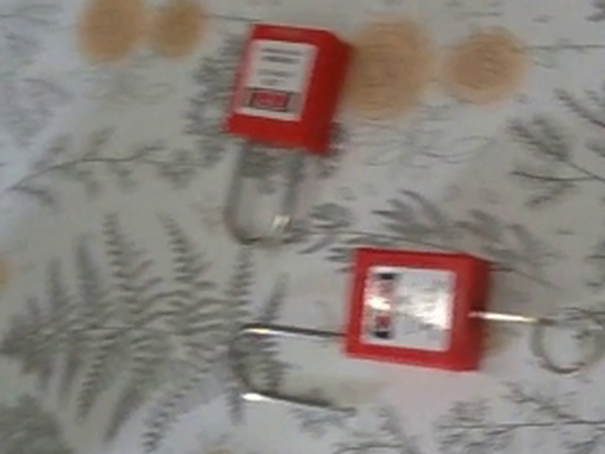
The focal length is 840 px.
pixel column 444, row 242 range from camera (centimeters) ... 30.0
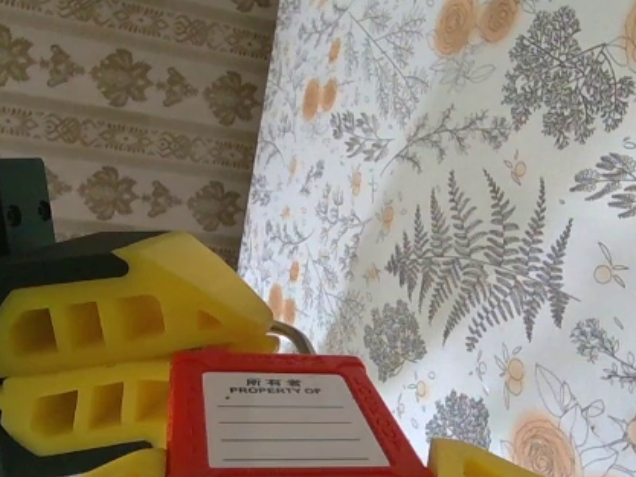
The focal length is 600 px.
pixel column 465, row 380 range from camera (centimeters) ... 32.9
